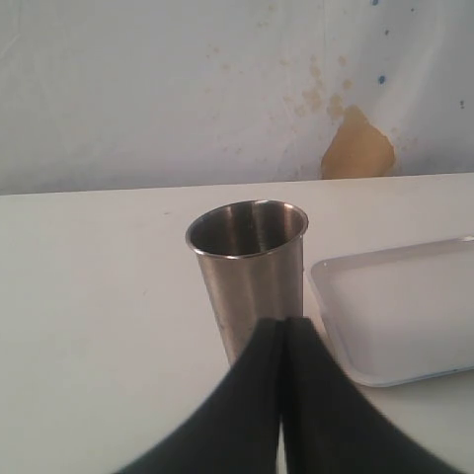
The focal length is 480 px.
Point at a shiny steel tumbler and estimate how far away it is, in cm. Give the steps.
Pixel: (247, 267)
Edge pixels: (207, 292), (302, 258)
Size in the image = sqrt((302 - 207)^2 + (292 - 258)^2) = 101 px
Physical size: about 7.0 cm
Distance = focal length * physical size / size in the image = 480 * 7.0 / 101 = 33.3 cm
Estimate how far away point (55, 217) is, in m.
0.647
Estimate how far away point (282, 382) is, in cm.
9.6
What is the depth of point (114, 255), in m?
0.547
